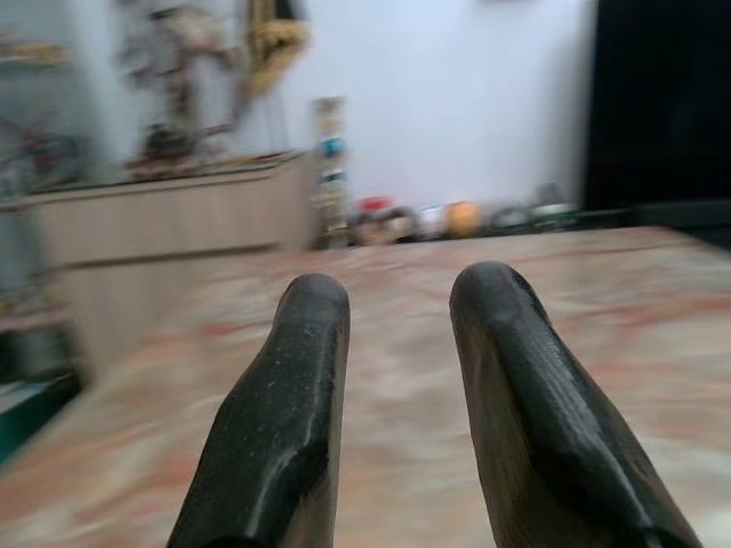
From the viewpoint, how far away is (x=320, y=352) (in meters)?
0.072

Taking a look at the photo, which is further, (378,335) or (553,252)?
(553,252)

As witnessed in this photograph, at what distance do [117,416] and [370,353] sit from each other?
26.5cm

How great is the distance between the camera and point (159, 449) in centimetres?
39.4

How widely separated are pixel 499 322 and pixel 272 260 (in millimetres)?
864

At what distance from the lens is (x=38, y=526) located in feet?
1.065

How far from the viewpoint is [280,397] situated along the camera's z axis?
0.062 m

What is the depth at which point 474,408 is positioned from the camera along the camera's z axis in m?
0.093

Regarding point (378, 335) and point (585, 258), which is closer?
point (378, 335)

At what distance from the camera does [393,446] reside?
37.0cm

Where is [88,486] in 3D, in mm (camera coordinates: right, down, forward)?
(-224, 172, 358)

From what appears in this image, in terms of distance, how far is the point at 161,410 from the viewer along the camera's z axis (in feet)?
1.471

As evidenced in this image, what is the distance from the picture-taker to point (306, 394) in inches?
2.46

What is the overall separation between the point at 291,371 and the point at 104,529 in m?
0.349

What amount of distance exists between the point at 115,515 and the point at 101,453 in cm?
8.5

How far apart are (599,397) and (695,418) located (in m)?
0.394

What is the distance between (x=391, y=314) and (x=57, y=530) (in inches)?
16.10

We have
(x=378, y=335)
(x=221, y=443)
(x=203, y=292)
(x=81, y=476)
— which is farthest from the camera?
(x=203, y=292)

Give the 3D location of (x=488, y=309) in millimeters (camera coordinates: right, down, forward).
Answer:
(22, 7, 87)

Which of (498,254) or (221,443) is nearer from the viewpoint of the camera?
(221,443)

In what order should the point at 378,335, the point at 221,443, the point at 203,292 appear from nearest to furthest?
the point at 221,443
the point at 378,335
the point at 203,292

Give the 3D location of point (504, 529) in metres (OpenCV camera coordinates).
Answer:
(0.021, 0.042, 0.073)

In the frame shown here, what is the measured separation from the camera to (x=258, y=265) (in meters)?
0.901
